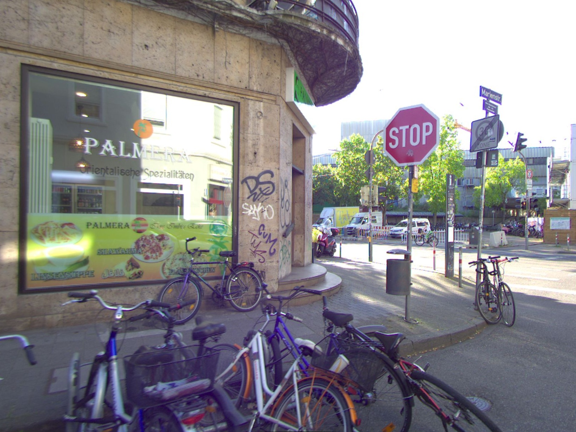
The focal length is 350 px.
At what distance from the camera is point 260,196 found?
5.99 metres

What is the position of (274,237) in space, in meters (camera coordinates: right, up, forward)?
(-0.23, -0.35, 6.11)

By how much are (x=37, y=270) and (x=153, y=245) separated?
1.41 meters

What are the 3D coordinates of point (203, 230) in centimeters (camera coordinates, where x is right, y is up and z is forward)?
(-132, -22, 563)

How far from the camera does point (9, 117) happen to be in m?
4.44

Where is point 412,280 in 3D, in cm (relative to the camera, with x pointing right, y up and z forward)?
(307, -153, 864)

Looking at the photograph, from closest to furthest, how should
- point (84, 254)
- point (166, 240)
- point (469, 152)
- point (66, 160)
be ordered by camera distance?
point (84, 254)
point (166, 240)
point (469, 152)
point (66, 160)

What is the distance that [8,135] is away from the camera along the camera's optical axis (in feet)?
14.7

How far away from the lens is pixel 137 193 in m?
9.51

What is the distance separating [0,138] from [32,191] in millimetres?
695

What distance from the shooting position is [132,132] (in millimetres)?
5076

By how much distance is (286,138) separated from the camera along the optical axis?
6.72 metres

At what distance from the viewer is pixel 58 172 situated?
8146mm

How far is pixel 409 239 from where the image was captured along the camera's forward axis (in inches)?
1176

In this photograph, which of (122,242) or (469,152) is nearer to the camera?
(122,242)

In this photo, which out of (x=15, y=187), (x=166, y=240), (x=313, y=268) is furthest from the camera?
(x=313, y=268)

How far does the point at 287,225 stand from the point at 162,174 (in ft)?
15.6

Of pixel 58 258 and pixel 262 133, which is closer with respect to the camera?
pixel 58 258

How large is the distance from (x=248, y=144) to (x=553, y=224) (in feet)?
95.4

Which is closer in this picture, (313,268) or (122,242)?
(122,242)

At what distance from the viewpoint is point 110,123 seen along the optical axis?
7045 millimetres

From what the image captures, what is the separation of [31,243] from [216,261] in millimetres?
2365

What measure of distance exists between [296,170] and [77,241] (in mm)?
4747
